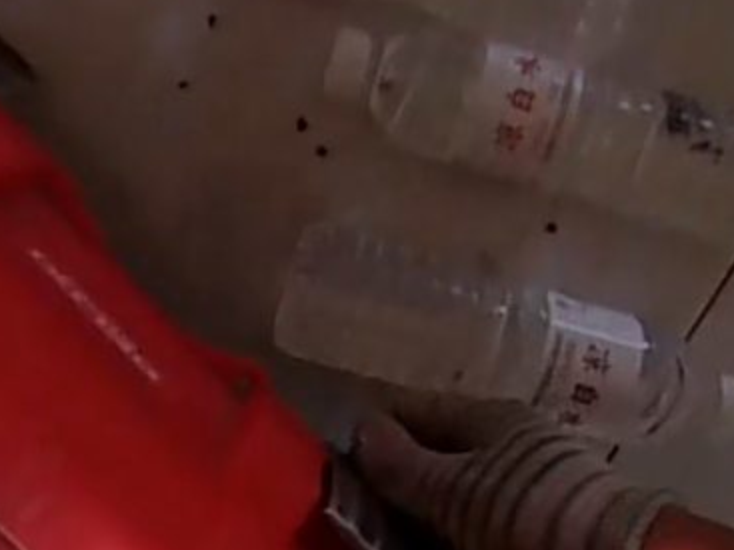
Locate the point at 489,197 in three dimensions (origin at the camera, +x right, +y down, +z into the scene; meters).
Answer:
(0.059, -0.037, 0.561)

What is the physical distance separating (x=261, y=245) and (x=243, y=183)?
0.030 metres

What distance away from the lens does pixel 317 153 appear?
54.3 cm

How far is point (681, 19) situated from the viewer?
561 millimetres

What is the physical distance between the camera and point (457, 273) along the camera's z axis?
56.1 cm

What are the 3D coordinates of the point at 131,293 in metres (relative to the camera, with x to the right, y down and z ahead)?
(-0.084, 0.007, 0.411)

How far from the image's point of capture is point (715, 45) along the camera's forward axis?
565 mm

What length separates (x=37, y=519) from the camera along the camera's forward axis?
0.296 metres

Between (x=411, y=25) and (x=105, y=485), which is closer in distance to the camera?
(x=105, y=485)

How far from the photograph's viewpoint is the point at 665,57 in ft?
1.845

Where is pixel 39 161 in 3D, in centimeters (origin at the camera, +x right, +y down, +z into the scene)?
(-11.6, -4.0, 40.9)

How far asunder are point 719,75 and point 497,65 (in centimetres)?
13.7

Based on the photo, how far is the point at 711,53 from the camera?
1.853ft

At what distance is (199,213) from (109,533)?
25.9 cm

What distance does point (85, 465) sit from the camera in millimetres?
301

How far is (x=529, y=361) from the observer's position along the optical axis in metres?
0.506

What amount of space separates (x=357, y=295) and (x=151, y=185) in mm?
109

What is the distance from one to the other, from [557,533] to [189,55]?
27.8 cm

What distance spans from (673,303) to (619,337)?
0.223 ft
